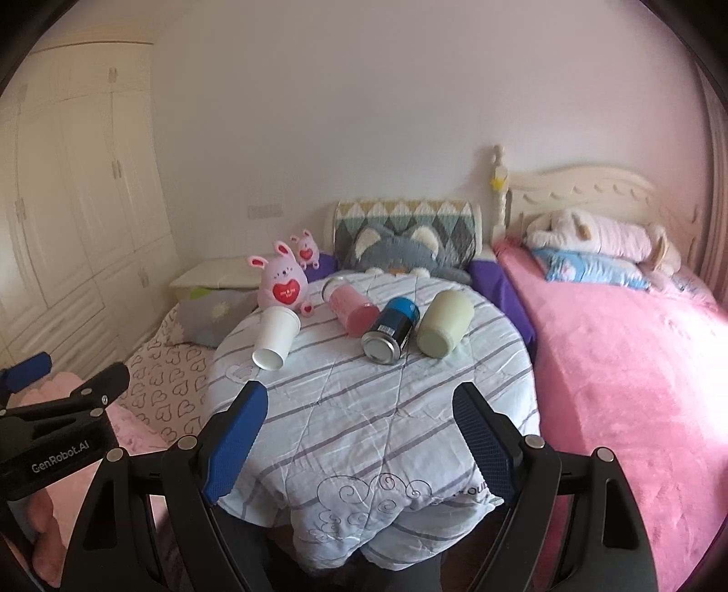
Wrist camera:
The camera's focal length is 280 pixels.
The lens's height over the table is 29.7 cm.
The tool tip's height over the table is 19.8 cm.
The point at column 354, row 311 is 4.9 cm above the table.
